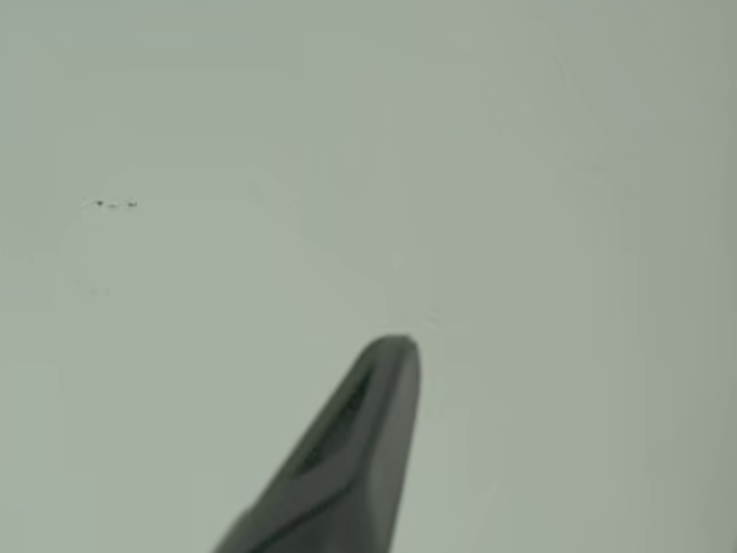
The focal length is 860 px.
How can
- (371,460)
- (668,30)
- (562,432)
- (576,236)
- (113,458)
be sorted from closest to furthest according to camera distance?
(371,460)
(668,30)
(576,236)
(562,432)
(113,458)

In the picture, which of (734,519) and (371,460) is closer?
(371,460)

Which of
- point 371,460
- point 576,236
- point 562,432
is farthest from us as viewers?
point 562,432

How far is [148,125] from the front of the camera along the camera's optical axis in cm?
70.4

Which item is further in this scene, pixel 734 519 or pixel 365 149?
pixel 734 519

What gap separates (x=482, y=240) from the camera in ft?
2.27

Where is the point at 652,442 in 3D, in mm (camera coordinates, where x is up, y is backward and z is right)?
(-159, -775, 269)

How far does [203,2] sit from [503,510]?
0.55m

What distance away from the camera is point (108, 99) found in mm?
699

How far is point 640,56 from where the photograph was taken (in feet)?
1.90

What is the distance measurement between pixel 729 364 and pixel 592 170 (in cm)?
22.8

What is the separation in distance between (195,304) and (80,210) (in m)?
0.12

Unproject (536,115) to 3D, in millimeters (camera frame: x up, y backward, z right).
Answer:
(120, -623, 123)

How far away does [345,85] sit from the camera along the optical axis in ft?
2.13

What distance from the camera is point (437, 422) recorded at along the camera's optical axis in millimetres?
811

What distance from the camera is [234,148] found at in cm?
70.0

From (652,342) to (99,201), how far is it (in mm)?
472

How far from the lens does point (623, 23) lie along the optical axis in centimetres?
57.0

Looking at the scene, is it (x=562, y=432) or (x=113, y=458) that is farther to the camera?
(x=113, y=458)

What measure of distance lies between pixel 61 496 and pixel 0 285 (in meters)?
0.27

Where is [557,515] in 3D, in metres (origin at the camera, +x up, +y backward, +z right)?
(-0.248, -0.856, 0.192)

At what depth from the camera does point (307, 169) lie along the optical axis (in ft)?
2.28

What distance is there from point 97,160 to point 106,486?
1.257 feet
